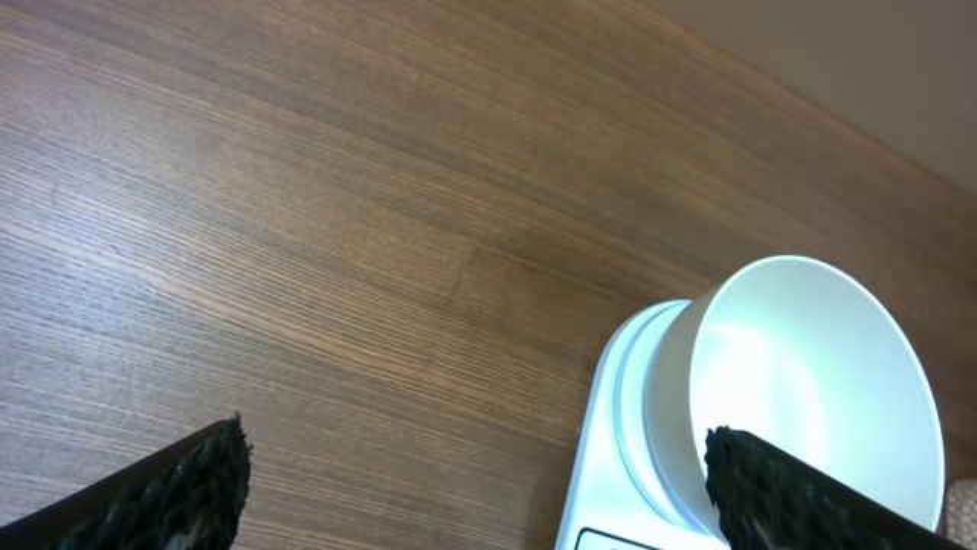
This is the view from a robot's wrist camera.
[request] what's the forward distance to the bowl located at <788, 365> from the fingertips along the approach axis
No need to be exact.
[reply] 19 cm from the fingertips.
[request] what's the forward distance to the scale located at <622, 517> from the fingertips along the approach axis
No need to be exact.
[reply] 12 cm from the fingertips.
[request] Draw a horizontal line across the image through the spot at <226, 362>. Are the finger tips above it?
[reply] No.
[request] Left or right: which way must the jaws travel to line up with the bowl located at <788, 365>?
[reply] right
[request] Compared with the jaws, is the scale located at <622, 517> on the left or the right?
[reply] Right, judging by the image.
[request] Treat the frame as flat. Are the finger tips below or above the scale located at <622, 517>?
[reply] In the frame, the finger tips are above the scale located at <622, 517>.
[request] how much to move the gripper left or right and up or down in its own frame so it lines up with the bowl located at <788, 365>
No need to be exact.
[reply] The in-plane displacement from the gripper axis to the bowl located at <788, 365> amounts to 20 cm to the right and 12 cm down.
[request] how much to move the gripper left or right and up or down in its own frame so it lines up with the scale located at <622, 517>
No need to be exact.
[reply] The gripper should go 8 cm to the right and 18 cm down.
